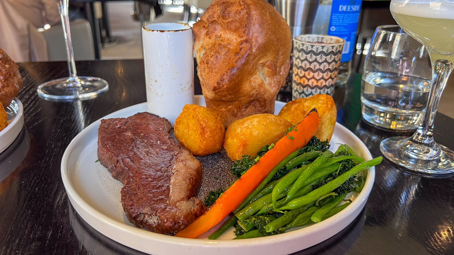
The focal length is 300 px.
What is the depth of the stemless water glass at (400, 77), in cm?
32.1
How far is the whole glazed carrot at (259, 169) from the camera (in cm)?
21.2
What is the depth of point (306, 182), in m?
0.211
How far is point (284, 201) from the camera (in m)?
0.202
